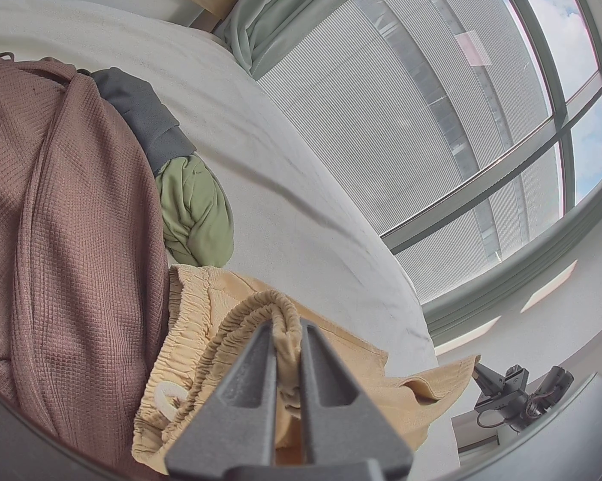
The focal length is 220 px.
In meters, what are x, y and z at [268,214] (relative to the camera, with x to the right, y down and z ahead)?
(-0.056, -0.045, 0.377)

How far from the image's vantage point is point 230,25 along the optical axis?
620mm

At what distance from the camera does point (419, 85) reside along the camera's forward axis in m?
0.94

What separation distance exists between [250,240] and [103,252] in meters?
0.20

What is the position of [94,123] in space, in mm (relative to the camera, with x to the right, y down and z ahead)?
(-156, -84, 111)

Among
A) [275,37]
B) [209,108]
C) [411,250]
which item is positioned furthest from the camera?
[411,250]

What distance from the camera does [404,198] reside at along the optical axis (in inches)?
51.98

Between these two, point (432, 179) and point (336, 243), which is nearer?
point (336, 243)

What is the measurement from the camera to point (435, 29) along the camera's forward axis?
28.44 inches

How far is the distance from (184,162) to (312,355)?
8.38 inches

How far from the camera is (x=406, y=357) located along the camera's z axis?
622 millimetres

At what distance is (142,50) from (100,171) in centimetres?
35.7

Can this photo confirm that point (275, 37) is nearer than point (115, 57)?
No

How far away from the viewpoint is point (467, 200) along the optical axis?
47.39 inches

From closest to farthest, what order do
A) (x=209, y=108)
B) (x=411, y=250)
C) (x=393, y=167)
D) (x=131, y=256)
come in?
(x=131, y=256) < (x=209, y=108) < (x=393, y=167) < (x=411, y=250)

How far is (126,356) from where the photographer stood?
107 millimetres

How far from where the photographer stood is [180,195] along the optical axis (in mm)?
187

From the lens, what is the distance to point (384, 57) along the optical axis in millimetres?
852

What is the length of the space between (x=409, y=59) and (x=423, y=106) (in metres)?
0.27

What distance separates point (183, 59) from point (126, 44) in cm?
17.2

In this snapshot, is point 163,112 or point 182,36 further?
point 182,36

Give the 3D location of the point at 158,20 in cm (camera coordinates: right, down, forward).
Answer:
(-38.1, -57.8, 33.8)

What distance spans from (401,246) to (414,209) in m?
0.26
